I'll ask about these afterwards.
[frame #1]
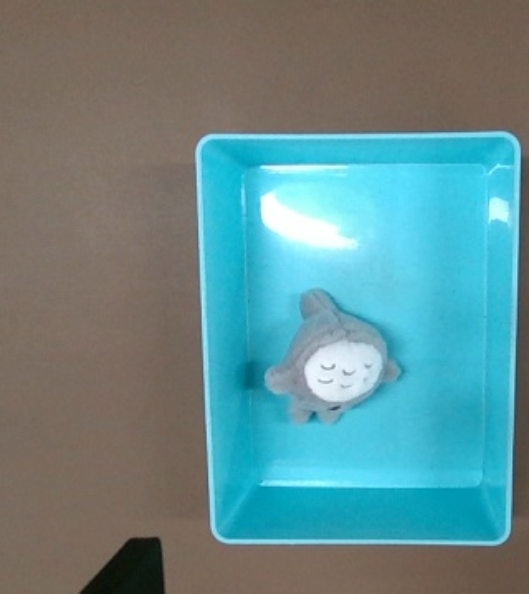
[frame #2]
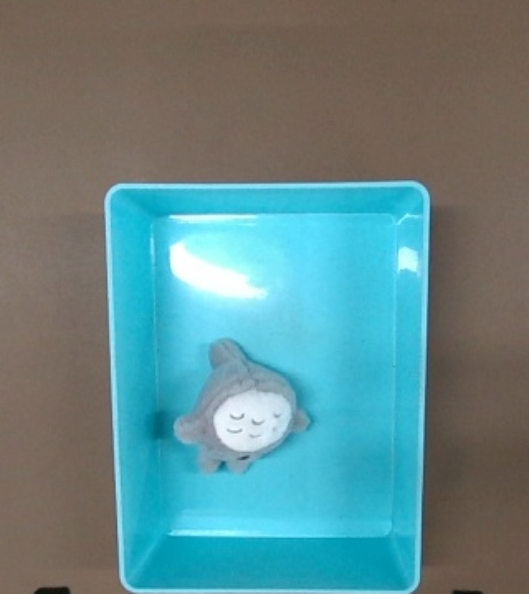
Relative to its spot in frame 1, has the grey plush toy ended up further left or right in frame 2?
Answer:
left
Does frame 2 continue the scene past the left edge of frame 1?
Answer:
no
